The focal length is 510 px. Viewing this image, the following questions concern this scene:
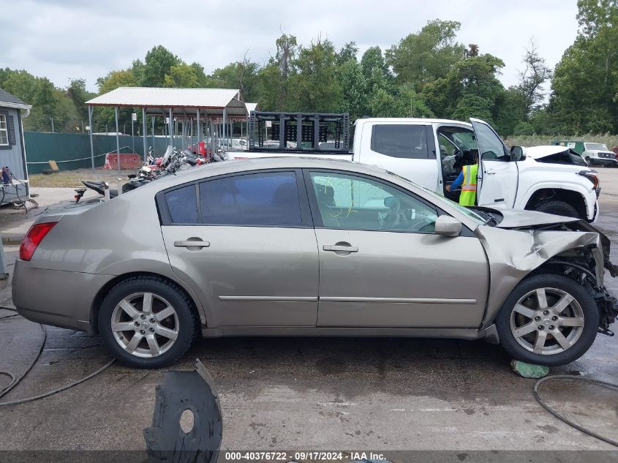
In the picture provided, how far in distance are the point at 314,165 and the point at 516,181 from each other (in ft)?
14.8

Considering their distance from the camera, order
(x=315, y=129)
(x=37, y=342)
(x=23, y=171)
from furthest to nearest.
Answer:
1. (x=23, y=171)
2. (x=315, y=129)
3. (x=37, y=342)

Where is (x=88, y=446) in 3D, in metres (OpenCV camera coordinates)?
(-1.29, 1.26, 3.01)

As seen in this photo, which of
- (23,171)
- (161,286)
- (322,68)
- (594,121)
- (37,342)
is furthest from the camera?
(594,121)

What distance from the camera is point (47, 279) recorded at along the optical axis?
3.85 m

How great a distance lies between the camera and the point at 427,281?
148 inches

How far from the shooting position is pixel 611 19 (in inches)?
2101

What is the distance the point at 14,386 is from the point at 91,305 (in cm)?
77

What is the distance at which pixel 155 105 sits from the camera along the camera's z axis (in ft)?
70.1

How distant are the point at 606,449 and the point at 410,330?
141 cm

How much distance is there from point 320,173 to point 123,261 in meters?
1.62

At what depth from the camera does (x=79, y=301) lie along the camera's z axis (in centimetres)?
381

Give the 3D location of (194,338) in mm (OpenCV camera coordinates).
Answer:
(-884, 827, 3975)

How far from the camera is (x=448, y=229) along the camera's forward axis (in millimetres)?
3717

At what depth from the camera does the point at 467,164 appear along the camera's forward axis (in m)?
8.33

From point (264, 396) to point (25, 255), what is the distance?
7.00ft

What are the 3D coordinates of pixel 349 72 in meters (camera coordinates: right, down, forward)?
(2.67, -10.59, 34.06)

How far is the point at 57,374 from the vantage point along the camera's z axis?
12.8ft

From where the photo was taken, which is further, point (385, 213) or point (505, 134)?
point (505, 134)

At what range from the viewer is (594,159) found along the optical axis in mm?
33906

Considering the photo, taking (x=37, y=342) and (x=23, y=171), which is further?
(x=23, y=171)

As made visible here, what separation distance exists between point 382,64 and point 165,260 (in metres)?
52.1
